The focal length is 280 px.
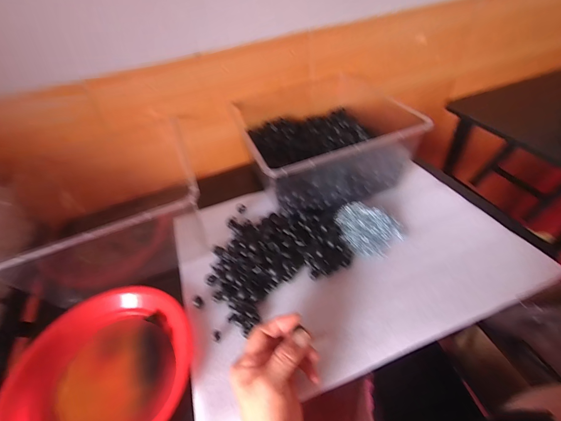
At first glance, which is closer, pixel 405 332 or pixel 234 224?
pixel 405 332

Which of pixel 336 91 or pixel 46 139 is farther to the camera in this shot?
pixel 336 91

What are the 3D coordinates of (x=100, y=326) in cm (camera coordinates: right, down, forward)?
(-27.6, 17.7, 43.3)

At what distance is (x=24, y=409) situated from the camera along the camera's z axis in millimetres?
347

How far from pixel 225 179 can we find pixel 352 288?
404 millimetres

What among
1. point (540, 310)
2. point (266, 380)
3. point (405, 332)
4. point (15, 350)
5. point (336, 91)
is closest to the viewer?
point (266, 380)

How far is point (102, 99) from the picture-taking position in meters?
0.528

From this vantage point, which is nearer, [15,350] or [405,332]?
[405,332]

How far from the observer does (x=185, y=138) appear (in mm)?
616

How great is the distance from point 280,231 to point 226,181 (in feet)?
0.882

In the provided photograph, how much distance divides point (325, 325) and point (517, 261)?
0.298 metres

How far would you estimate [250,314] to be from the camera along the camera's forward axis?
40.1 centimetres

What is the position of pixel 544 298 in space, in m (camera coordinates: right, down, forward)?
(0.456, 0.151, 0.501)

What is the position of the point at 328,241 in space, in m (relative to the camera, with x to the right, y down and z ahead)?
(0.078, 0.051, 0.472)

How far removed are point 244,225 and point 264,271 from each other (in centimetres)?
12.5

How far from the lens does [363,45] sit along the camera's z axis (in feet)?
2.127

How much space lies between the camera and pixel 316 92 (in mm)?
679

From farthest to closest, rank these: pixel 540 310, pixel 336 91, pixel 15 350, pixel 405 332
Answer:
1. pixel 336 91
2. pixel 540 310
3. pixel 15 350
4. pixel 405 332

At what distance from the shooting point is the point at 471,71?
0.807 meters

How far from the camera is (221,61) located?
1.841ft

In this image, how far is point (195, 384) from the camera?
0.351 m

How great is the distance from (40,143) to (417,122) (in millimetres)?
689
